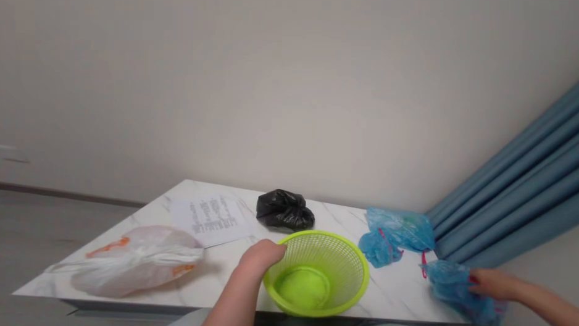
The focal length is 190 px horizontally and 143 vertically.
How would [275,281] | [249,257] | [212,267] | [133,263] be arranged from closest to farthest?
[249,257] → [133,263] → [275,281] → [212,267]

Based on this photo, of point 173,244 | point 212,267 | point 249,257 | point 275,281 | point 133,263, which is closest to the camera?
point 249,257

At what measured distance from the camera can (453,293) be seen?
16.03 inches

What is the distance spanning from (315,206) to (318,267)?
0.423 m

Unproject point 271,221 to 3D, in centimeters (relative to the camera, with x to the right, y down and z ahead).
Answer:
(-6.9, 28.5, 72.0)

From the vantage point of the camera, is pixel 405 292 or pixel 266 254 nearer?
pixel 266 254

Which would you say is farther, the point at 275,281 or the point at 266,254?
the point at 275,281

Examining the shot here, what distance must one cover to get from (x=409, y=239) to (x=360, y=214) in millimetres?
274

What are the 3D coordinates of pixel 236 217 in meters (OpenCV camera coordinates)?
(-0.207, 0.291, 0.819)

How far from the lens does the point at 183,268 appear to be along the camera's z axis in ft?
1.616

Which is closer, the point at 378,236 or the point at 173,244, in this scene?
the point at 173,244

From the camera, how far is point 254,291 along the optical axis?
11.44 inches

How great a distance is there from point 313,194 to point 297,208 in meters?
0.949

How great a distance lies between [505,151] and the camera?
0.577 meters

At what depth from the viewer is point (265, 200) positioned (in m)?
0.732

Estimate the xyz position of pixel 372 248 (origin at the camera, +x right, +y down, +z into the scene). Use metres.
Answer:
(0.303, 0.425, 0.630)

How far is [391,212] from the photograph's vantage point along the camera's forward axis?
77.8 cm

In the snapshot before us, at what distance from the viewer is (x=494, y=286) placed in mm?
226

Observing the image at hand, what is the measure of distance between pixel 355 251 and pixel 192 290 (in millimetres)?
464

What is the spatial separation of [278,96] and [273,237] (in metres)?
1.762

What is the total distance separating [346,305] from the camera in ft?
1.106

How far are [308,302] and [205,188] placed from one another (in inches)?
29.48

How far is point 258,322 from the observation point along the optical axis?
53.0 centimetres
